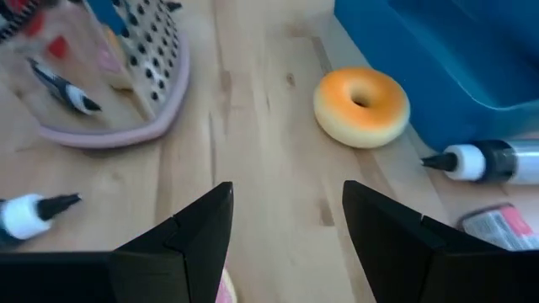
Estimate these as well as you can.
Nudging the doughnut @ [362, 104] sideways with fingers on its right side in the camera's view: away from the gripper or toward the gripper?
Toward the gripper.
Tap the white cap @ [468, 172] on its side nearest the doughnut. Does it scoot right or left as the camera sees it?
Right.
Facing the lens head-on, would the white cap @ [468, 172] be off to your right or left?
Left.
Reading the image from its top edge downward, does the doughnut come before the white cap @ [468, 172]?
Yes.
